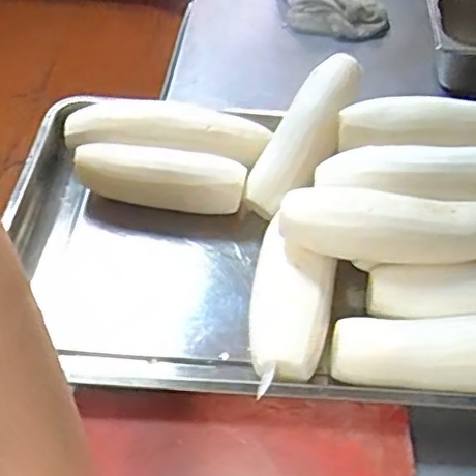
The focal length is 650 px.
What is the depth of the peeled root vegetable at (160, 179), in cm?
74.6
